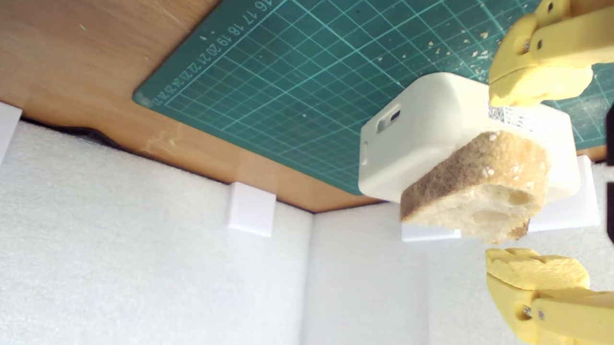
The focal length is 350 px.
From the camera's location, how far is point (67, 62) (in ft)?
0.953

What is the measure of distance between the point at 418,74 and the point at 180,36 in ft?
0.551

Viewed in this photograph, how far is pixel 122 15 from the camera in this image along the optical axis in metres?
0.236

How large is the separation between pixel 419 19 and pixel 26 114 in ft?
1.311

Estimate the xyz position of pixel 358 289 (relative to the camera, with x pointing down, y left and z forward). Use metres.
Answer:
(0.158, -0.091, 0.503)

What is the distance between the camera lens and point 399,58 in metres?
0.239

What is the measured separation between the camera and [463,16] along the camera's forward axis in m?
0.202

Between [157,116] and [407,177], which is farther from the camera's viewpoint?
[157,116]

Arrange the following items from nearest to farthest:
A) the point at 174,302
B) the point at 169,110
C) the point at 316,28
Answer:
the point at 316,28
the point at 169,110
the point at 174,302

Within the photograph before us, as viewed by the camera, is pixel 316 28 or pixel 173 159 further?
pixel 173 159

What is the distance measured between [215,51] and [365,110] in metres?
0.130

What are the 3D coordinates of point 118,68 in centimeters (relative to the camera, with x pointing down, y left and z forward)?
(-8.8, 14.2, 29.2)

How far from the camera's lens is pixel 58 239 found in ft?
1.248

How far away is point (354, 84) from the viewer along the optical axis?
27.0 cm

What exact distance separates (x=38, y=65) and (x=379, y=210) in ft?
1.387

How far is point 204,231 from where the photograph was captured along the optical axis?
483 millimetres

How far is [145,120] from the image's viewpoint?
1.213 feet

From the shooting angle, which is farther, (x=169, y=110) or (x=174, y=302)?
(x=174, y=302)

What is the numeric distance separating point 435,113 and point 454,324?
0.273 meters

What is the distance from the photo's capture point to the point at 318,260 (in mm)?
572

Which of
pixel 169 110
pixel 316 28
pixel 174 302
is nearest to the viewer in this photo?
pixel 316 28

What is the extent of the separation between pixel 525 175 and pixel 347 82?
133mm

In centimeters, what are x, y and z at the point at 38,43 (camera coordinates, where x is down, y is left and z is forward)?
(-10.3, 19.6, 27.1)
